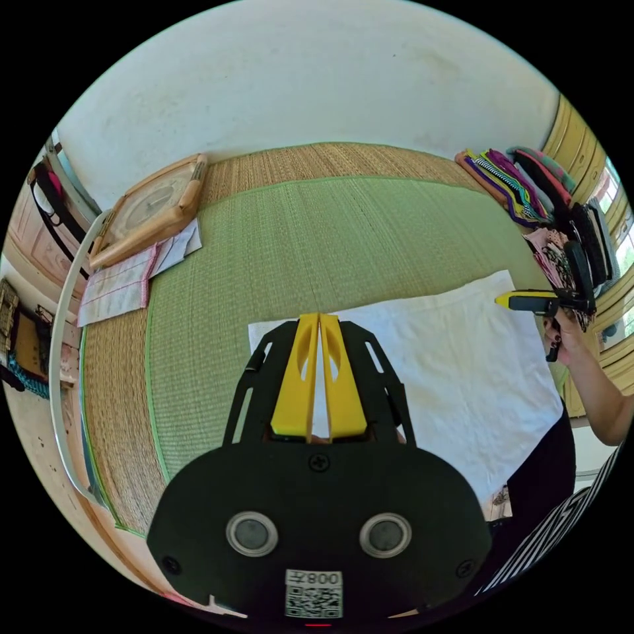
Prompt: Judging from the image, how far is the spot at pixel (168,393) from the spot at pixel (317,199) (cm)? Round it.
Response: Looks like 58 centimeters.

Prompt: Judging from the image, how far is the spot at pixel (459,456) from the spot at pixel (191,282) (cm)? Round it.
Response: Looks like 65 centimeters.

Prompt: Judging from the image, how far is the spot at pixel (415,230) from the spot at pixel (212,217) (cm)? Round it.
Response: Looks like 56 centimeters.

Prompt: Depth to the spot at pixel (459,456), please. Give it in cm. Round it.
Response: 23 centimeters from the camera.

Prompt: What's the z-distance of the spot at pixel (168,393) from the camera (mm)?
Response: Approximately 267 millimeters.

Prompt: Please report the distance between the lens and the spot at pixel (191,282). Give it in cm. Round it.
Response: Estimated at 35 centimeters.

